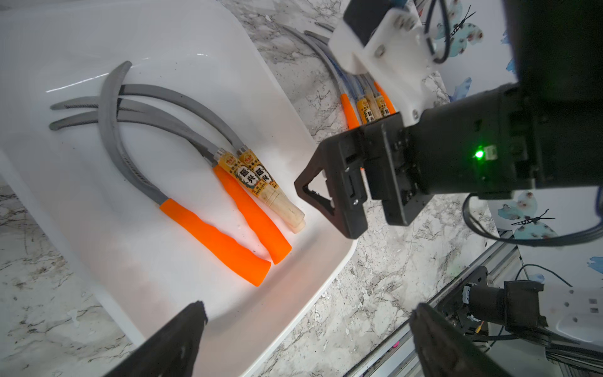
How far should you strafe to line up with the orange handle seen at 239,259 in cm? -> 7.8 cm to the left
how far r the fingers from the orange-handled sickle seen at 348,110
Measure in cm. -> 38.5 cm
Is the orange handle seen at 239,259 beyond where the jaws end up after a 20 cm advance along their pointing direction? -> no
